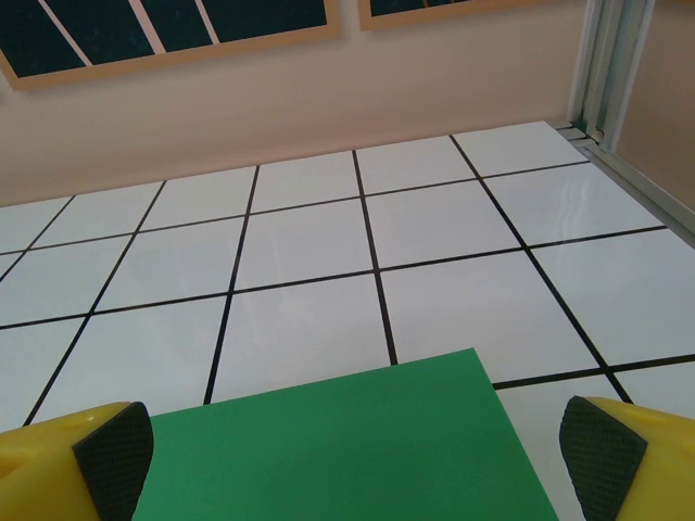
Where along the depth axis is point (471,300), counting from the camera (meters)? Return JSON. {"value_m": 0.256}
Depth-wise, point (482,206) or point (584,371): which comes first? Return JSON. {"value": "point (584,371)"}
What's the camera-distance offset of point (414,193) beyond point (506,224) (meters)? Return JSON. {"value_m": 0.050}
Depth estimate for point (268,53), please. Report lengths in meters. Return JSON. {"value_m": 0.418}
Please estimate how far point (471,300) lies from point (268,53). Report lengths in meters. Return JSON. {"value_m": 0.318}
